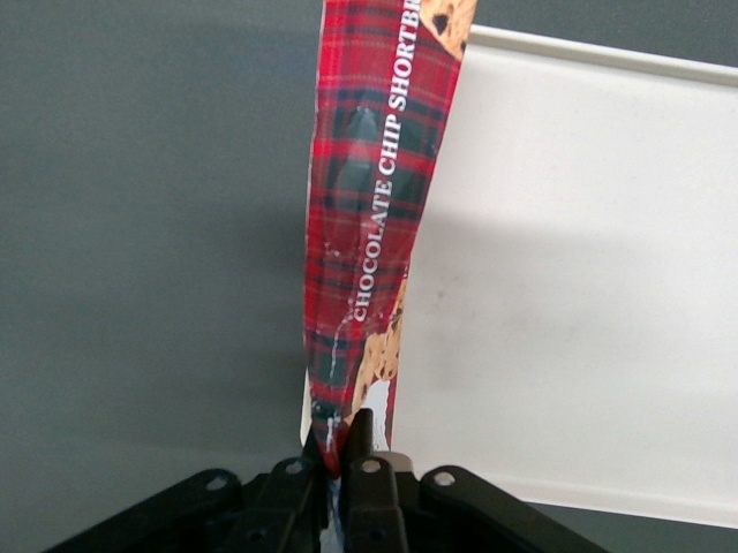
Q1. depth check: the spot at pixel (53, 403) vs the spot at pixel (319, 286), which is farther
A1. The spot at pixel (53, 403)

Q2. depth check: the spot at pixel (211, 212) vs the spot at pixel (383, 529), which is farther
A2. The spot at pixel (211, 212)

Q3. depth check: the spot at pixel (326, 343) vs the spot at pixel (661, 485), which is farther
A3. The spot at pixel (661, 485)

Q4. I'd like the distance from the camera to the spot at pixel (211, 222). Answer in centimetres.
A4. 23.3 centimeters

